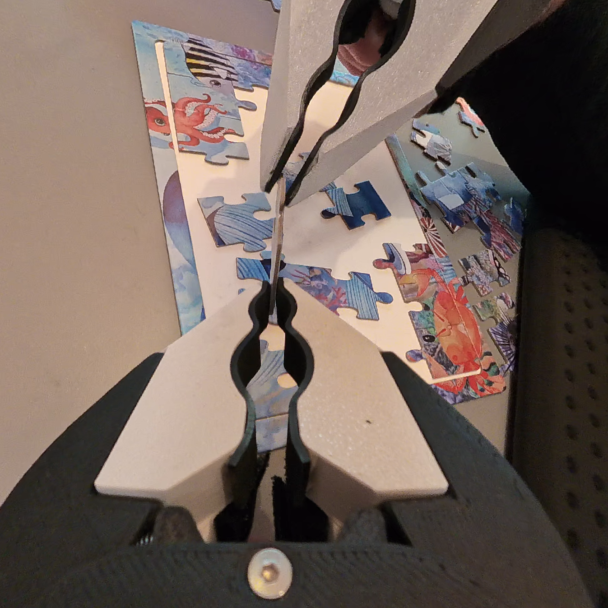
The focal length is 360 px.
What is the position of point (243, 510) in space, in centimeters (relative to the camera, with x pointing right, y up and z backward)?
(-2.8, -9.3, -15.6)

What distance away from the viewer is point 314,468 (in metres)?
0.067

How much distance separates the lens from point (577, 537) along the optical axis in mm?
210

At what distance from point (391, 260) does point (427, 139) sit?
16.2 centimetres

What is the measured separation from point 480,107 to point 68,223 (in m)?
0.298

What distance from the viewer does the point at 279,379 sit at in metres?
0.192

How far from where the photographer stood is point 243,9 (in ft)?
1.067

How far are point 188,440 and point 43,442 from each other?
0.108m

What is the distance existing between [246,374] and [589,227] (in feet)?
1.259

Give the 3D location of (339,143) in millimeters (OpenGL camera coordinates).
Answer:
(12, 57, -135)

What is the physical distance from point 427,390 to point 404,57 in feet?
0.370

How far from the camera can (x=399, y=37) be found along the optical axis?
13.3 cm

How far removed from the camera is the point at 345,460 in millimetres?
68

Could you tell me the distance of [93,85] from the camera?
22.0 cm

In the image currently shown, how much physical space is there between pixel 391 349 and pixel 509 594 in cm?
18.8

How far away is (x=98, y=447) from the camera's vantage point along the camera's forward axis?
6.6cm

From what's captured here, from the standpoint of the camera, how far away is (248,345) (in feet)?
0.323

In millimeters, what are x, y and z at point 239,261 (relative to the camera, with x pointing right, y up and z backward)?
(-39, 23, -212)
